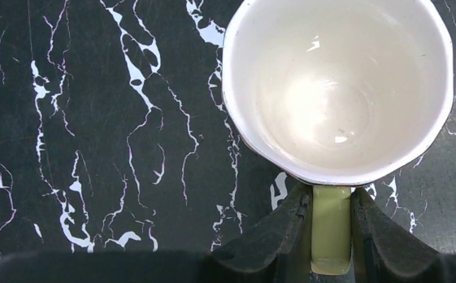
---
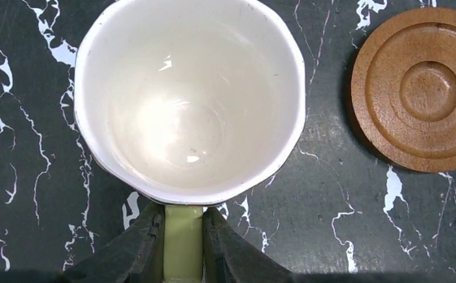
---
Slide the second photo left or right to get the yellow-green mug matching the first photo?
right
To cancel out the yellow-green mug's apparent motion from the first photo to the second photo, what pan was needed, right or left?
left
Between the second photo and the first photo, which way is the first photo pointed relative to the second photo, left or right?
left
